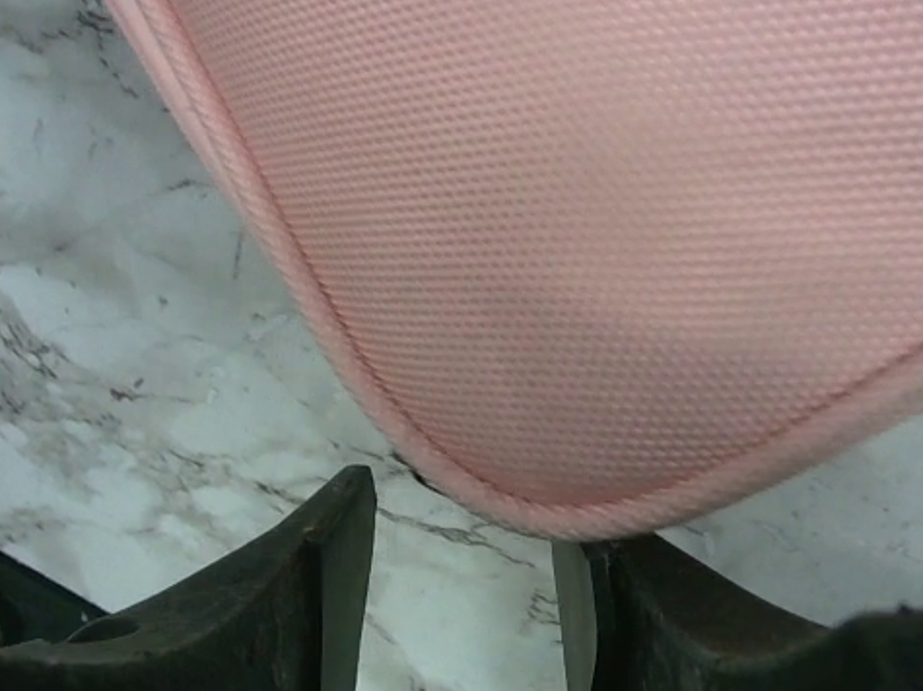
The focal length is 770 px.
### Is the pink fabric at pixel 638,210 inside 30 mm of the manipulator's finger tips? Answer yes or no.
no

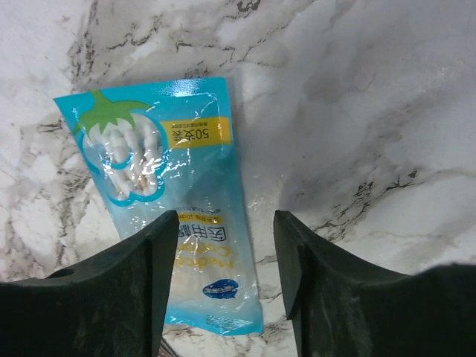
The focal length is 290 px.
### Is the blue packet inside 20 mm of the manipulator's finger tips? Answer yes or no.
no

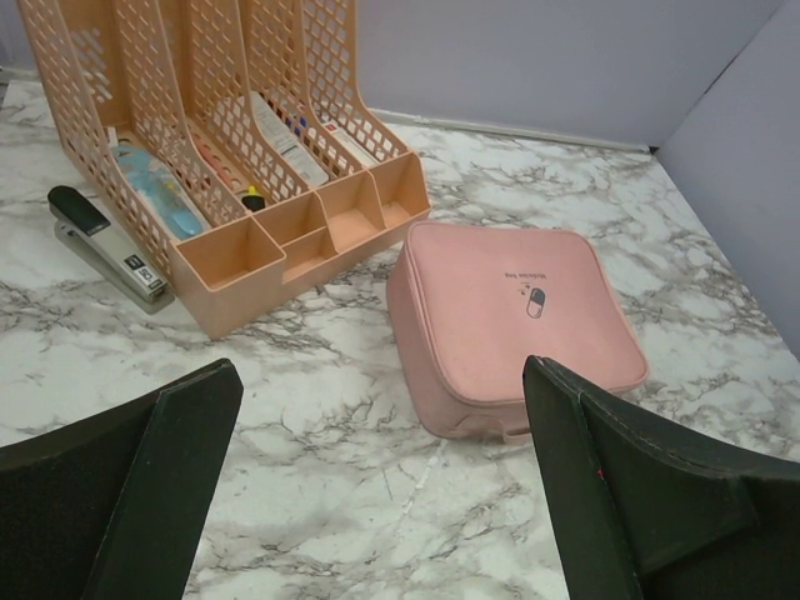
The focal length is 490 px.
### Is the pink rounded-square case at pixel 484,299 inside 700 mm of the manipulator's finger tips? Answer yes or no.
yes

